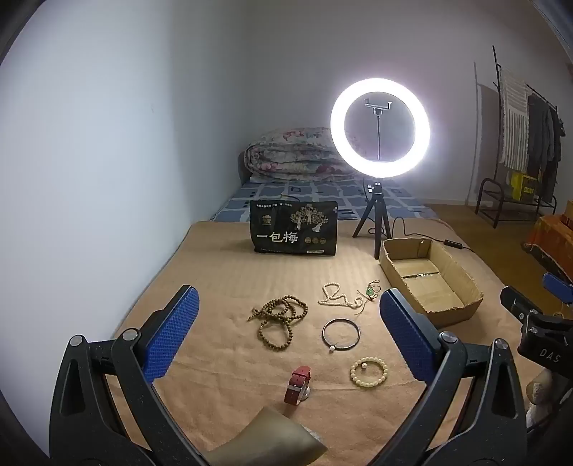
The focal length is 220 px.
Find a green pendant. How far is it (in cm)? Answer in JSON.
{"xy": [370, 292], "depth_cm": 44.4}
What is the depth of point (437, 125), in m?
1.476
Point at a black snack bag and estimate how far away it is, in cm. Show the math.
Position in the image: (294, 227)
Opposite edges: (250, 226), (336, 228)
Size in the image = sqrt((336 - 250)^2 + (228 - 226)^2) = 86 px
Real size ≈ 23.2 cm
Depth = focal length * real size / size in the image = 220 * 23.2 / 86 = 59.3 cm
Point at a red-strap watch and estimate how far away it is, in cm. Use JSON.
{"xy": [298, 385], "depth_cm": 23.0}
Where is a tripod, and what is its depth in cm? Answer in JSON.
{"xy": [377, 206], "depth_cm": 56.2}
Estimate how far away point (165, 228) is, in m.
0.584
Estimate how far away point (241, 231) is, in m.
0.734
